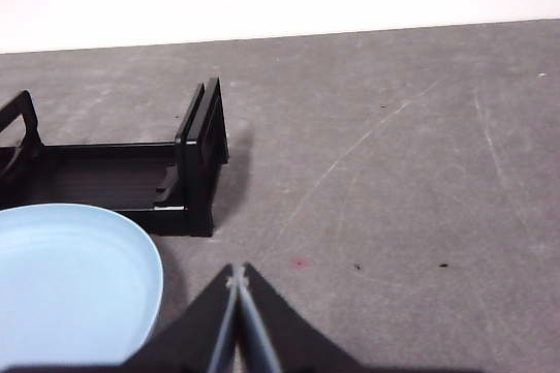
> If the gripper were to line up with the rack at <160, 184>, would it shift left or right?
left
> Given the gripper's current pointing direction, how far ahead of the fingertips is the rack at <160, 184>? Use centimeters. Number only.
23.8
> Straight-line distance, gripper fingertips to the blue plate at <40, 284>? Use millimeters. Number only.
225
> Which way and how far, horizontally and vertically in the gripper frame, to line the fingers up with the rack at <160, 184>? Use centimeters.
left 6.3 / down 6.4
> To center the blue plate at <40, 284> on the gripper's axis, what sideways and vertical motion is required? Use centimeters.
left 13.1 / down 10.2
